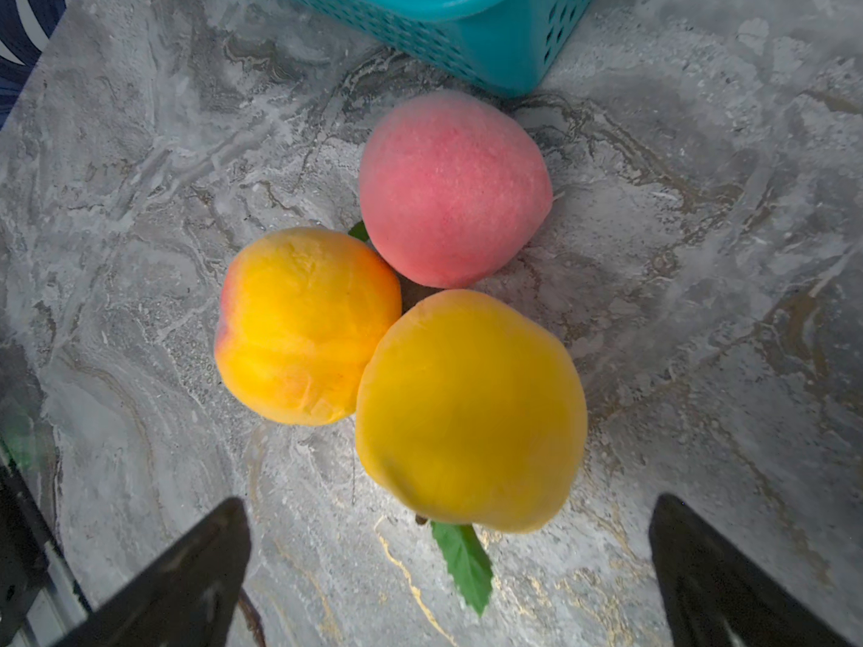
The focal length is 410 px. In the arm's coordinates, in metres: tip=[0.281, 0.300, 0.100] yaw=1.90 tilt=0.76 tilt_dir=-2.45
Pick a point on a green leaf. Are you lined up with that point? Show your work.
Green leaf: at (469, 565)
Where the gripper would land if lowered straight down: (483, 496)
Gap right in the picture ≈ -0.009 m
Gap up in the picture ≈ -0.024 m
Picture right, in the arm's axes = (cos(yaw), sin(yaw)) = (cos(1.90), sin(1.90)) = (-0.323, 0.946)
Picture up, in the arm's axes = (-sin(yaw), cos(yaw)) = (-0.946, -0.323)
Move = gap right × picture right + gap up × picture up = -0.009 × (-0.323, 0.946) + (-0.024) × (-0.946, -0.323) = (0.026, -0.001) m
Target = tip + move = (0.281, 0.300) + (0.026, -0.001) = (0.307, 0.299) m
Distance to move = √(0.026² + (-0.001)²) = 0.026 m
Lined up (within 0.02 m)? 0.026 ≥ 0.02, so no
